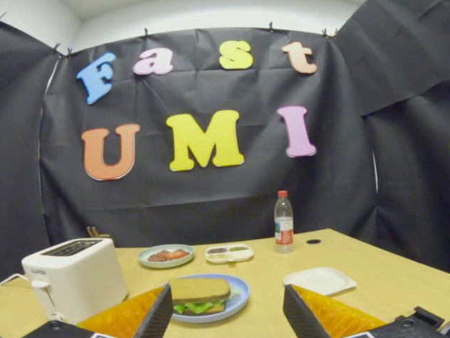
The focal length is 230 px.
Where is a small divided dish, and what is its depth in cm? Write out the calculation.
Position in the image: (229, 253)
Opposite edges: (204, 255), (253, 251)
Apparent size = √((253 - 204)² + (255 - 251)²) = 49 px
Actual size ≈ 16.4 cm
Depth = focal length · actual size / apparent size = 230 · 16.4 / 49 = 77.0 cm
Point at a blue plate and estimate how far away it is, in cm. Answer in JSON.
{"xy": [234, 305], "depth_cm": 38.6}
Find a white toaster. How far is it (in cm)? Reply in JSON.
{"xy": [75, 278], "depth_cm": 26.6}
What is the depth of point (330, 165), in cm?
112.1
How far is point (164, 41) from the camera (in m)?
1.03
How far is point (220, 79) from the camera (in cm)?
108.1
